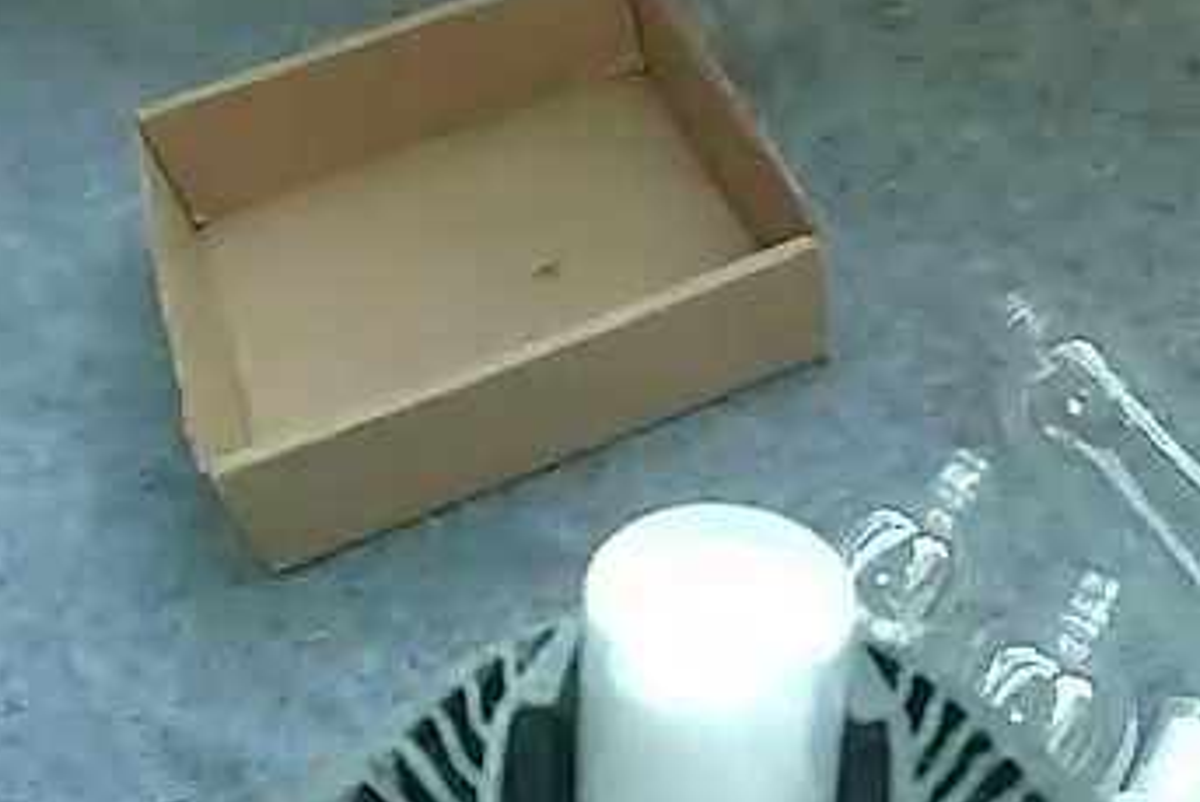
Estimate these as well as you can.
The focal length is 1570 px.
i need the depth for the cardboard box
0.449m.
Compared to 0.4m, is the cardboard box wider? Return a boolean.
False
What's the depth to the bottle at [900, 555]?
0.363m.
